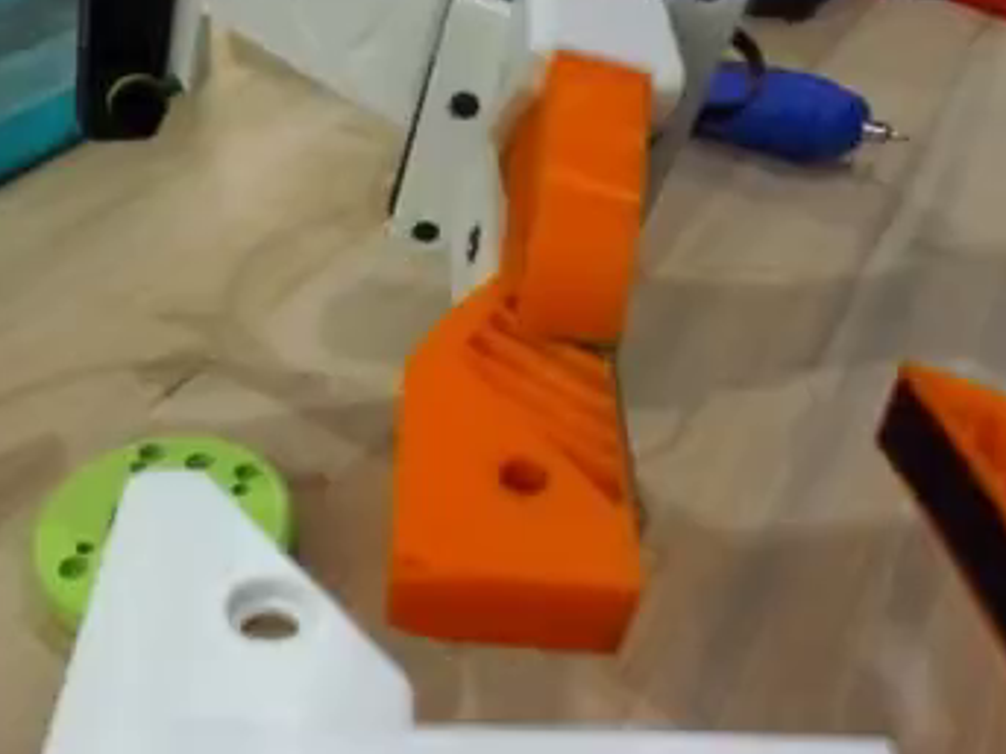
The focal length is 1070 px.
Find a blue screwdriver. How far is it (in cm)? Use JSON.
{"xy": [805, 121], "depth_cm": 58.9}
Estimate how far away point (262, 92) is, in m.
0.702
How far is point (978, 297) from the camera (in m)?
0.507
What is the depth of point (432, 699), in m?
0.336
